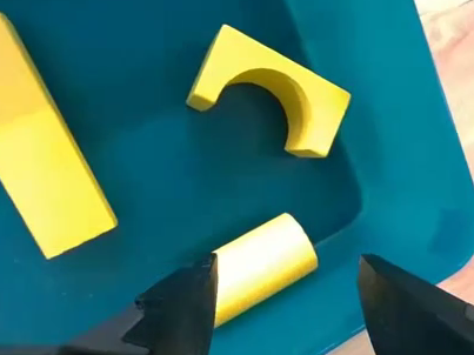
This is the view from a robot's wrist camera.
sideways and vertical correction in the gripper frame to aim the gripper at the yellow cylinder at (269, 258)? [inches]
You'd move 0.2 in to the left and 0.8 in down.
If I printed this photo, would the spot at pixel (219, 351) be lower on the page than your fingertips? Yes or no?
Yes.
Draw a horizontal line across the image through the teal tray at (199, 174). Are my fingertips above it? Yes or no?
No.
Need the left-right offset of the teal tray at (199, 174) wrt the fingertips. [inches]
Roughly 1.5 in to the left.
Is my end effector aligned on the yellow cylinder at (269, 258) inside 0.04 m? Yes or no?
Yes
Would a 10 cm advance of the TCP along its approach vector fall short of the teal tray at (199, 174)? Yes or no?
No
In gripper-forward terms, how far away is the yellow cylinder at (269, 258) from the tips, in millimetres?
About 49 mm.
